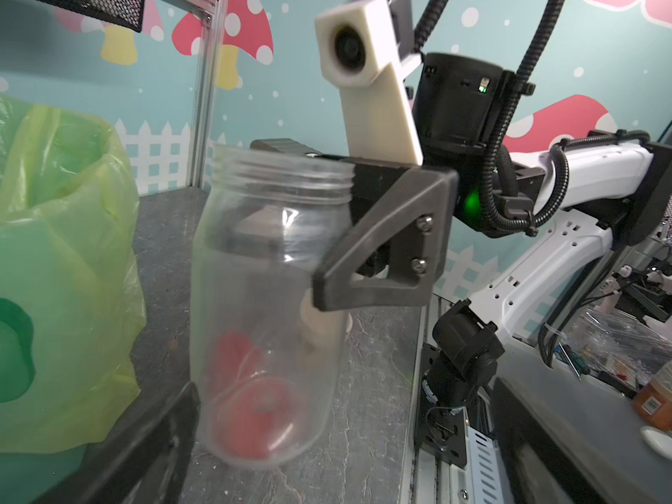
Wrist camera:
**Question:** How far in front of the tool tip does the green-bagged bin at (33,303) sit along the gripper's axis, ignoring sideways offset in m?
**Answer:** The axial distance from the jaws to the green-bagged bin is 0.041 meters.

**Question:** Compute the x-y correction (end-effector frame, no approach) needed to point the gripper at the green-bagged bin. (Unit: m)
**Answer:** Aiming the tool tip at the green-bagged bin without moving forward requires 0.138 meters left and 0.005 meters up.

